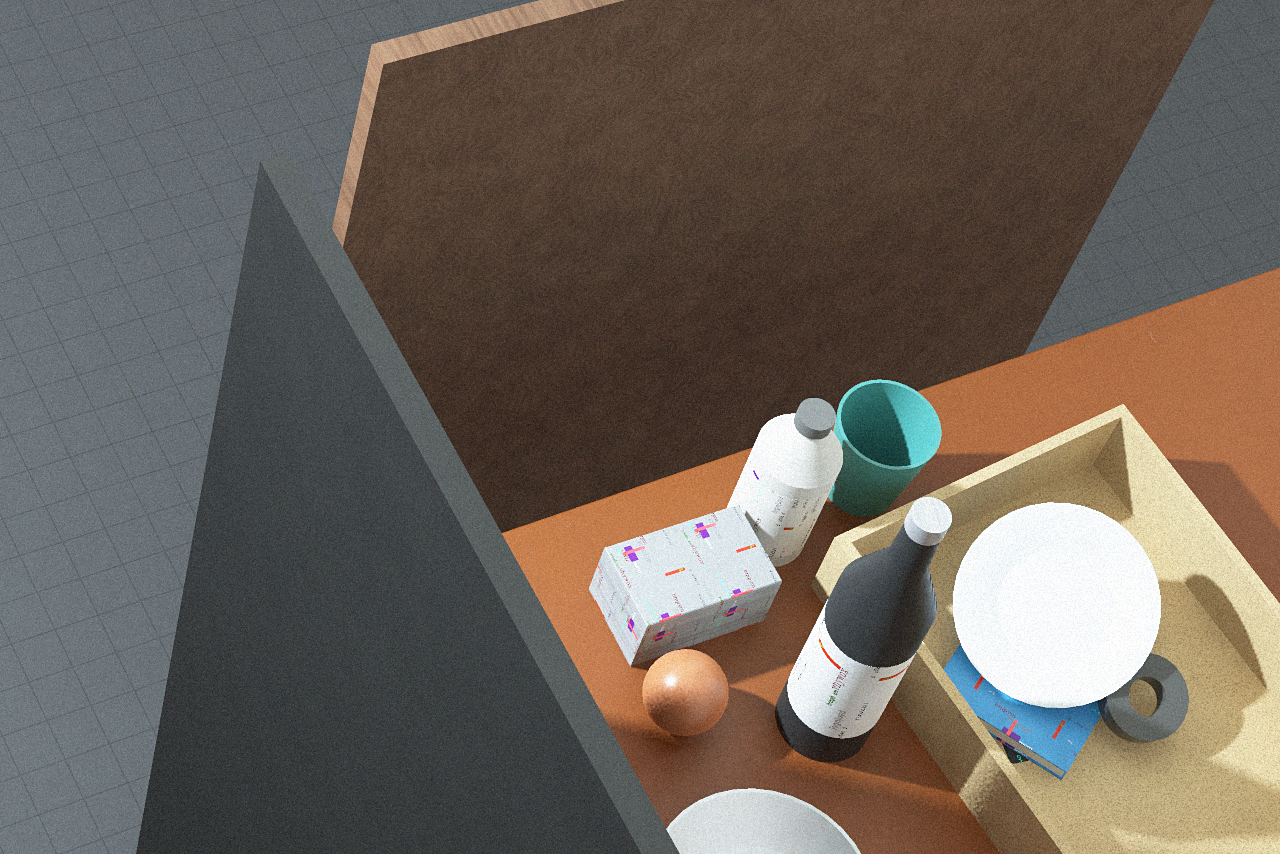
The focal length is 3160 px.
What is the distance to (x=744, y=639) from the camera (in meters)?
2.486

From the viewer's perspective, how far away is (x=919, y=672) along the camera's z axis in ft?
7.977

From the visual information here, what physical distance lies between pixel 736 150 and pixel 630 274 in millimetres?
162

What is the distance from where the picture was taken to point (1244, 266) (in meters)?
3.660

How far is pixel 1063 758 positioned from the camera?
246.6 cm

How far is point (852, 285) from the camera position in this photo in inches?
117.57

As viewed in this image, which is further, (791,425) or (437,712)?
(791,425)

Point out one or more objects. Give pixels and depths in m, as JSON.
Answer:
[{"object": "ball", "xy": [685, 692], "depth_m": 2.376}, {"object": "plate", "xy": [1056, 605], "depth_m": 2.506}]

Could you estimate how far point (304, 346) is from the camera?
1.949m

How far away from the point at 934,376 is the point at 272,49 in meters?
0.853

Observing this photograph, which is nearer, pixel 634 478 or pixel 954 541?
pixel 954 541

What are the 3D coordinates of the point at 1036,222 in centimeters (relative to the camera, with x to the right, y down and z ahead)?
(38.5, -19.9, 306.9)

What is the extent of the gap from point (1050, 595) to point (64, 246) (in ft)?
4.207

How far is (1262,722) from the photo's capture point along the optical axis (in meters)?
2.542

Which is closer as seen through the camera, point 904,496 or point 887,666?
point 887,666

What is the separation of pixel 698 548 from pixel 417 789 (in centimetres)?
49.9

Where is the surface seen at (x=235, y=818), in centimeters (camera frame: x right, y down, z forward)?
(-30.6, 29.6, 239.1)

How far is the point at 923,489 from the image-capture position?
260.4cm
